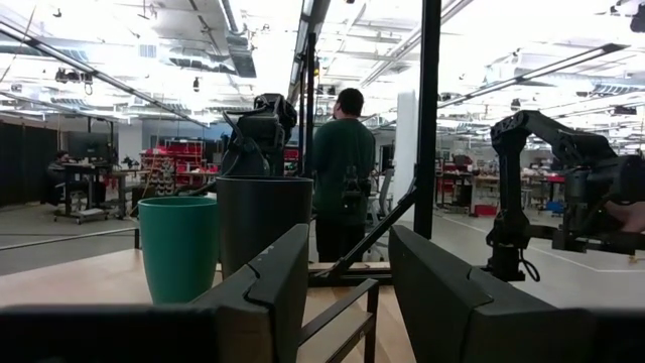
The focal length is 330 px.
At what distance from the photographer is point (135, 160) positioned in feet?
18.770

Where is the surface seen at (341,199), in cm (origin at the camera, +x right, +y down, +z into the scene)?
(9.7, 8.7, 194.0)

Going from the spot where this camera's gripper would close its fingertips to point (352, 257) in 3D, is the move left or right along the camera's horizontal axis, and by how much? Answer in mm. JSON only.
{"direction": "right", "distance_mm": 56}

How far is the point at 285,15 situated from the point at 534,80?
375.1 cm

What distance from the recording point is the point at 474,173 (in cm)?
557.3

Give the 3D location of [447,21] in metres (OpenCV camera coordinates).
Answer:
(1.438, -1.897, 3.778)

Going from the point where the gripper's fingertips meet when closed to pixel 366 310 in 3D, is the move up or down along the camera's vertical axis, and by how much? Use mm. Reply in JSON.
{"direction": "down", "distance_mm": 106}

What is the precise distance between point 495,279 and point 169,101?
6.209 metres

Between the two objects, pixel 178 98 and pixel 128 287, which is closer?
pixel 128 287

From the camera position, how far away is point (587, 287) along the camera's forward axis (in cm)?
302.5

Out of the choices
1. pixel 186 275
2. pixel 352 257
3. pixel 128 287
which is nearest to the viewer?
pixel 186 275

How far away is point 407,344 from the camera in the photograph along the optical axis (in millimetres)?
519

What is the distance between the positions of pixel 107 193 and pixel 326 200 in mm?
5231

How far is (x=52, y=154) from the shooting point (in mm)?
5257

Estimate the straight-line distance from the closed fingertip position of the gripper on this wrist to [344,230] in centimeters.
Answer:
190.9

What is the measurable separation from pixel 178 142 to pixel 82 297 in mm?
5732

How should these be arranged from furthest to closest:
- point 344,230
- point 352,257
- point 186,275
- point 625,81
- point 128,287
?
point 625,81
point 344,230
point 352,257
point 128,287
point 186,275

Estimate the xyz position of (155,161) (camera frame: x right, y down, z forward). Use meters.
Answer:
(-2.865, -0.382, 5.507)

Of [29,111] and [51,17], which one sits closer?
[51,17]

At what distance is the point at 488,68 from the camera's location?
485.9cm

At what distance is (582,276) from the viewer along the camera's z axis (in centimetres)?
333.1

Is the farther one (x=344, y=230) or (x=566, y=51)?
(x=566, y=51)

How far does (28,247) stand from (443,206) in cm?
594.8

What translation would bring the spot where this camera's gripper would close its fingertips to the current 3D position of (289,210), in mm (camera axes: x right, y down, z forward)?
(-35, -1, 124)

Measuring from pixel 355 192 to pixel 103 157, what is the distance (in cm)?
513.4

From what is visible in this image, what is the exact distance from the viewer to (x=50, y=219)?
4.979 meters

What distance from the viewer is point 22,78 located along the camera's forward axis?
16.203 ft
